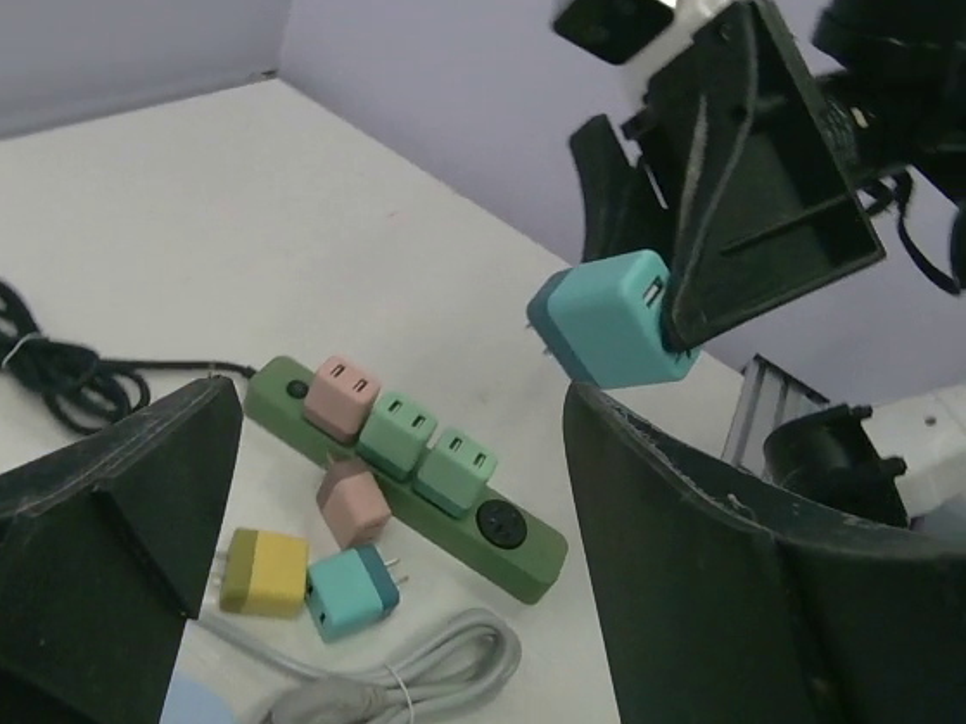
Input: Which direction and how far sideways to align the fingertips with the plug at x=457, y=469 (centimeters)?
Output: Measured sideways from the fingers, the position of the plug at x=457, y=469 is 2.6 cm to the right.
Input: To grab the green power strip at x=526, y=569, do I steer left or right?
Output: Relative to the end effector, the green power strip at x=526, y=569 falls on the right.
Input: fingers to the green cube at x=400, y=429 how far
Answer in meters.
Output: The distance from the fingertips to the green cube at x=400, y=429 is 0.281 m.
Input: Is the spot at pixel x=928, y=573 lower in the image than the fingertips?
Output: Yes.
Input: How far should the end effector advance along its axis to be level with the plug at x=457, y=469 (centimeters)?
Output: For the fingertips to be even with the plug at x=457, y=469, the arm must advance 10.9 cm.
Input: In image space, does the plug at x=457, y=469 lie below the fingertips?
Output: Yes.
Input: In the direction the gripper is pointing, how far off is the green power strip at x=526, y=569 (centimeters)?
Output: To be level with the green power strip at x=526, y=569, the gripper must still advance 6.5 cm.
